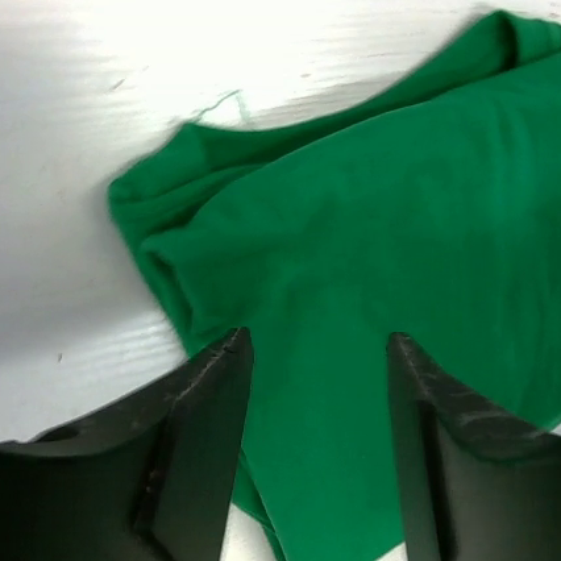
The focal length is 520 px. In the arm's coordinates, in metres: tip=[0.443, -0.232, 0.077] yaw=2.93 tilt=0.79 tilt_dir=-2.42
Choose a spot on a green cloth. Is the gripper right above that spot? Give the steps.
Green cloth: at (435, 212)
Where the gripper would land: (266, 306)
Gap right in the image ≈ 0.067 m
Gap up in the image ≈ 0.029 m
Image right, in the arm's axes = (cos(yaw), sin(yaw)) = (cos(2.93), sin(2.93)) = (-0.978, 0.210)
Image up, in the arm's axes = (-sin(yaw), cos(yaw)) = (-0.210, -0.978)
Move = gap right × image right + gap up × image up = 0.067 × (-0.978, 0.210) + 0.029 × (-0.210, -0.978) = (-0.072, -0.014) m
New position = tip + move = (0.443, -0.232) + (-0.072, -0.014) = (0.371, -0.246) m
Distance to move = √((-0.072)² + (-0.014)²) = 0.073 m
Lined up (within 0.02 m)? 0.073 ≥ 0.02, so no
